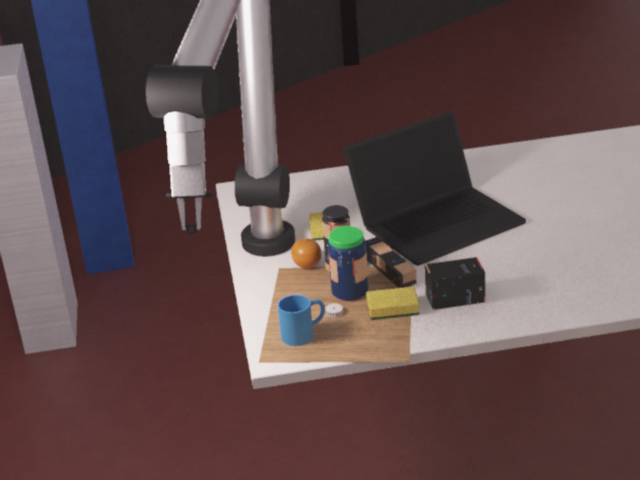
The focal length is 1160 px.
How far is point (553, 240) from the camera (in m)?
2.717
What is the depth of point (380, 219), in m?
2.834
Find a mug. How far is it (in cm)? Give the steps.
Pixel: (297, 319)
Edges: (301, 295), (301, 345)
Size in pixels = 345 - 295 = 50 px
Real size ≈ 10.6 cm
Depth = focal length × real size / size in pixels = 1160 × 10.6 / 50 = 245.9 cm
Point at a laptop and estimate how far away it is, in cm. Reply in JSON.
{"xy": [423, 191], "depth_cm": 288.5}
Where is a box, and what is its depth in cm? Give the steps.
Pixel: (455, 283)
Edges: (425, 287), (485, 279)
Size in pixels = √((485 - 425)² + (287 - 279)²) = 61 px
Real size ≈ 12.8 cm
Depth = focal length × real size / size in pixels = 1160 × 12.8 / 61 = 243.4 cm
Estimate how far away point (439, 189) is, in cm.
290.6
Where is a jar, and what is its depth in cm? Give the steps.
Pixel: (348, 263)
Edges: (345, 226), (350, 300)
Size in pixels = √((350 - 345)² + (300 - 226)²) = 74 px
Real size ≈ 16.3 cm
Depth = focal length × real size / size in pixels = 1160 × 16.3 / 74 = 255.5 cm
